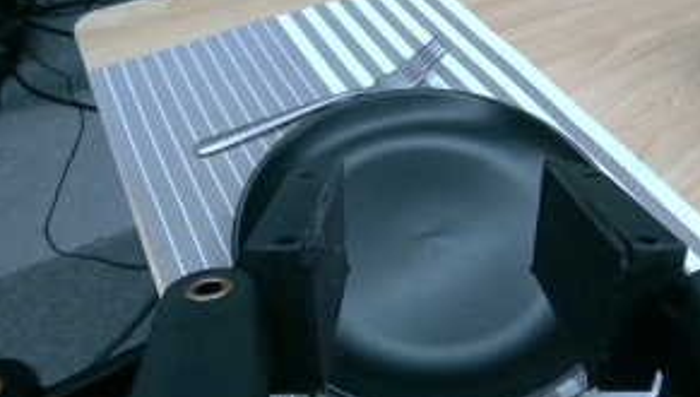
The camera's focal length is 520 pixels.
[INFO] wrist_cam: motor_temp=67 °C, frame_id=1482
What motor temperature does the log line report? The log line reports a motor temperature of 67 °C.
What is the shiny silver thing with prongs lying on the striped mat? A fork
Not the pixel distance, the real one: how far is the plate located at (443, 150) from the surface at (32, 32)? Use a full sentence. Measured point to point, the plate located at (443, 150) and the surface at (32, 32) are 1632 millimetres apart.
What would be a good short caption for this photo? Gripper over a dark plate
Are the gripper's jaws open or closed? The gripper's jaws are open.
